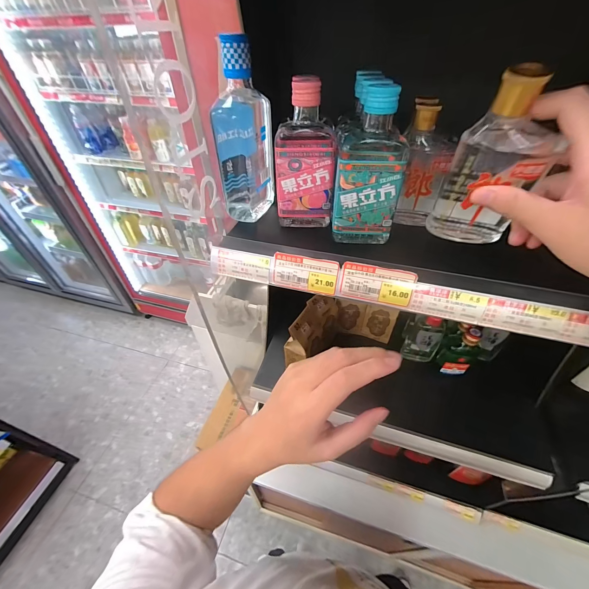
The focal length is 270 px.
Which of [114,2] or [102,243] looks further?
[102,243]

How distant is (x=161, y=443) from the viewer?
1557 mm

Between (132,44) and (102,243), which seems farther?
(102,243)

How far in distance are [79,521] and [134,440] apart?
16.03 inches

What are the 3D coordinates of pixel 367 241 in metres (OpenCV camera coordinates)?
(0.090, -0.065, 0.335)

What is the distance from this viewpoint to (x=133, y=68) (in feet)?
3.565

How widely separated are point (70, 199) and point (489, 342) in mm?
2125

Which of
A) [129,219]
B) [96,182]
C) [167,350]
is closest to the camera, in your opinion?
[96,182]

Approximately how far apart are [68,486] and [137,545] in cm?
181.5

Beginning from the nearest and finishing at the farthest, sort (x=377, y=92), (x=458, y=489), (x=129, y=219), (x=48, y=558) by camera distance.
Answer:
1. (x=377, y=92)
2. (x=458, y=489)
3. (x=48, y=558)
4. (x=129, y=219)

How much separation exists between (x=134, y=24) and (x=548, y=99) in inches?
57.57

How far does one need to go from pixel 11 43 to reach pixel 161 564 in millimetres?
1878

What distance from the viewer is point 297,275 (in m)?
0.291

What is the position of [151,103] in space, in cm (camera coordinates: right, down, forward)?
(-63.0, -84.1, 119.7)

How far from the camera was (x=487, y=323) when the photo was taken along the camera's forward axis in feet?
0.846

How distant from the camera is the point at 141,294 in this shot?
2.284 m

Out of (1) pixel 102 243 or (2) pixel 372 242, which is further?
(1) pixel 102 243

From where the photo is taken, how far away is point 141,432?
5.630 feet

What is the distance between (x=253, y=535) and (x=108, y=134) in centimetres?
233.4

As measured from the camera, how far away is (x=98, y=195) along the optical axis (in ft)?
5.576

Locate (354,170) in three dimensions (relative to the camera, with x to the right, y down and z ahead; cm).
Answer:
(5.9, -12.2, 26.8)

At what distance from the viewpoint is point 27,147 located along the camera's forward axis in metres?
1.386

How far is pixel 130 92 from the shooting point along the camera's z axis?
47.13 inches
